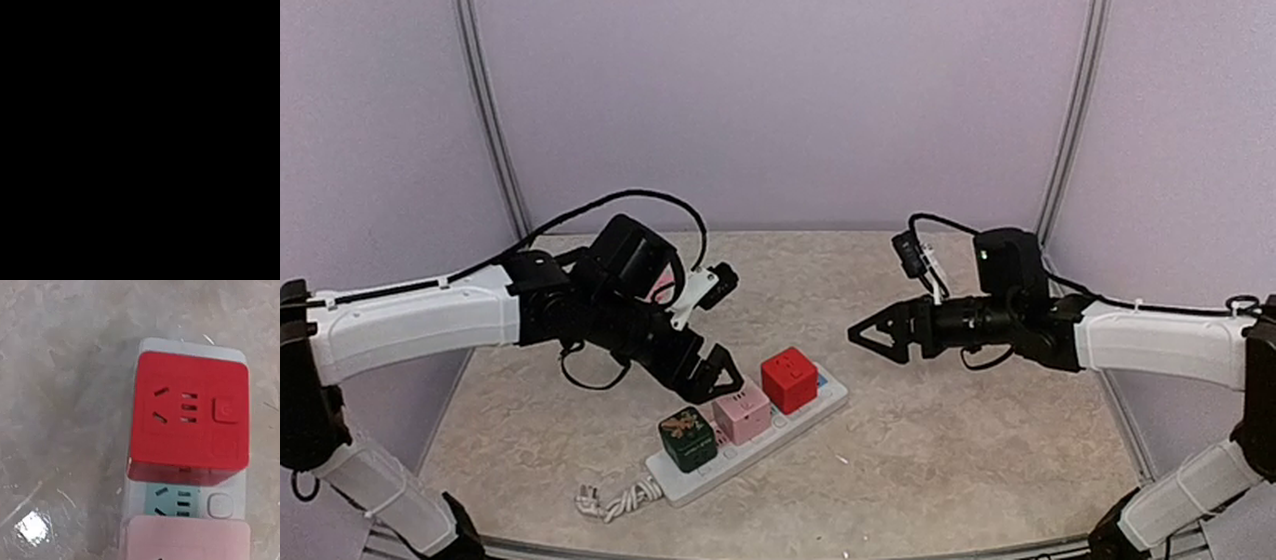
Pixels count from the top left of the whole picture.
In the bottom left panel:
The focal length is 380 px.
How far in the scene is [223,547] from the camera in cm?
16.8

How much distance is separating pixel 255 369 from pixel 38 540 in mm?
213

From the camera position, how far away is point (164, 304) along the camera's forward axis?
311 millimetres

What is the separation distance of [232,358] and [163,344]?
5.0 cm

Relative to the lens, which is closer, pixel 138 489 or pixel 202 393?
pixel 202 393

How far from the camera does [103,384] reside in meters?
0.284

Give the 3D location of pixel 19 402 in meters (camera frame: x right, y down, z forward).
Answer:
(-0.088, -0.013, 0.273)

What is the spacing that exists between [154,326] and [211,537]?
7.42 inches

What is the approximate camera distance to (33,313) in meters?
0.296

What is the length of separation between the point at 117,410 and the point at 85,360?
47 mm

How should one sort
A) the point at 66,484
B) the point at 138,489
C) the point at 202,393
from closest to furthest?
the point at 202,393 < the point at 138,489 < the point at 66,484

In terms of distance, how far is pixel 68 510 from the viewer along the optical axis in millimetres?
253

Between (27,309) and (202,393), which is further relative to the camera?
(27,309)

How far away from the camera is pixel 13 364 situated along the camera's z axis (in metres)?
0.281

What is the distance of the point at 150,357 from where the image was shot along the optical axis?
0.195 m

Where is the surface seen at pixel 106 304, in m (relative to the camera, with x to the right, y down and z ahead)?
(-0.028, -0.095, 0.305)

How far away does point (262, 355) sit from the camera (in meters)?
0.307
